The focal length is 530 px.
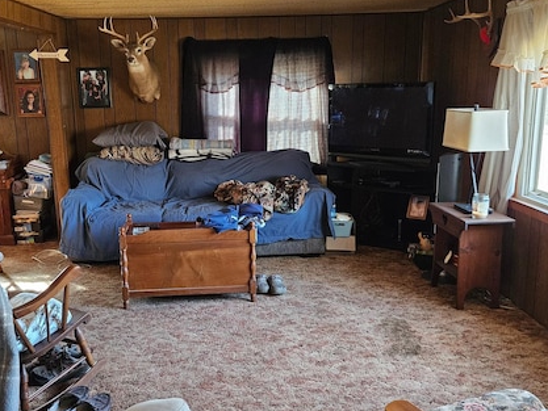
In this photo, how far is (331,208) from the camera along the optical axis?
466cm

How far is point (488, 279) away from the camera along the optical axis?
141 inches

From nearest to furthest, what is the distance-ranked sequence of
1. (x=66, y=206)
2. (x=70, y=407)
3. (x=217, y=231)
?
(x=70, y=407) < (x=217, y=231) < (x=66, y=206)

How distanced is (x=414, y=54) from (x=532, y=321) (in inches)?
120

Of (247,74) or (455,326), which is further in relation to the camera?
(247,74)

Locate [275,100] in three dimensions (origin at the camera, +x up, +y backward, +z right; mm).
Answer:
(1068, -5453, 7)

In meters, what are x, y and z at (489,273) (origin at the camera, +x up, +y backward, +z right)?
(-0.45, -3.57, 1.40)

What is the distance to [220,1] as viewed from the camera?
174 inches

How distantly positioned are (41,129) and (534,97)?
4.53m

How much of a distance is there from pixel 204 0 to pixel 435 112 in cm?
227

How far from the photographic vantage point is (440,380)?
2.70 meters

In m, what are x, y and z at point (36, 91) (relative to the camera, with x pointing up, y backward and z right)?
(1.17, -5.33, -2.43)

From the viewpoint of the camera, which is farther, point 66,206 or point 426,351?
point 66,206

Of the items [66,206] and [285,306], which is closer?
[285,306]

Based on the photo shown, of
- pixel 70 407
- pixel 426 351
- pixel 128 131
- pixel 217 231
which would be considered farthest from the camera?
pixel 128 131

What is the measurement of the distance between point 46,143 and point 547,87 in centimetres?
458

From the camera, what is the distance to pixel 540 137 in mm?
3456

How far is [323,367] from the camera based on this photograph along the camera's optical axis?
9.28ft

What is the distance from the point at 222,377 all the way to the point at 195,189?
2575 mm

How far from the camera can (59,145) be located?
500 centimetres

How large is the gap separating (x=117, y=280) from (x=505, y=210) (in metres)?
2.87

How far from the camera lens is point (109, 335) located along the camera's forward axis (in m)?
3.18

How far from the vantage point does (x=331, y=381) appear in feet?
8.80
